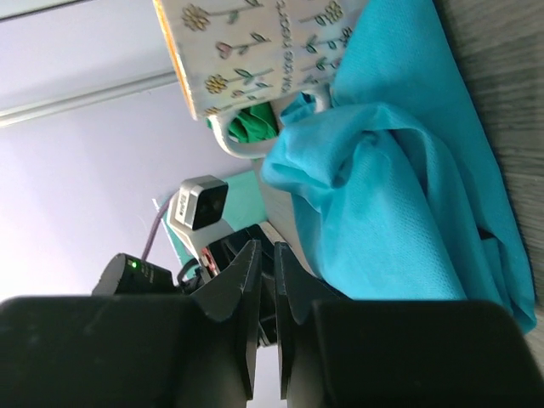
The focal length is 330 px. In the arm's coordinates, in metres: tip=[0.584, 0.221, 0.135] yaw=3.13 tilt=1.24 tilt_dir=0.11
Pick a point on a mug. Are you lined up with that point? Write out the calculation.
Mug: pixel (242, 54)
Where the gripper would land if lowered straight down: (375, 211)
Gap right in the picture: about -0.087 m
Gap up in the picture: about 0.035 m
Picture right, in the arm's axes = (cos(yaw), sin(yaw)) = (cos(3.13), sin(3.13)) = (-1.000, 0.012)
Picture up, in the arm's axes = (-sin(yaw), cos(yaw)) = (-0.012, -1.000)
Move = gap right * picture right + gap up * picture up = -0.087 * (-1.000, 0.012) + 0.035 * (-0.012, -1.000) = (0.087, -0.036) m
Target = tip + move = (0.584, 0.221) + (0.087, -0.036) = (0.671, 0.185) m
Length of the move = sqrt(0.087^2 + (-0.036)^2) = 0.094 m
Lined up (within 0.02 m)? 0.094 >= 0.02, so no
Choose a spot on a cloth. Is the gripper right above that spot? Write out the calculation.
Cloth: pixel (389, 173)
Where the gripper would land if lowered straight down: (375, 211)
Gap right in the picture: about -0.008 m (measured parallel to the ground, though from here the point appears right of the landing spot)
Gap up in the picture: about 0.017 m
Picture right, in the arm's axes = (cos(yaw), sin(yaw)) = (cos(3.13), sin(3.13)) = (-1.000, 0.012)
Picture up, in the arm's axes = (-sin(yaw), cos(yaw)) = (-0.012, -1.000)
Move = gap right * picture right + gap up * picture up = -0.008 * (-1.000, 0.012) + 0.017 * (-0.012, -1.000) = (0.008, -0.017) m
Target = tip + move = (0.584, 0.221) + (0.008, -0.017) = (0.592, 0.204) m
Length of the move = sqrt(0.008^2 + (-0.017)^2) = 0.019 m
Lined up (within 0.02 m)? 0.019 < 0.02, so yes
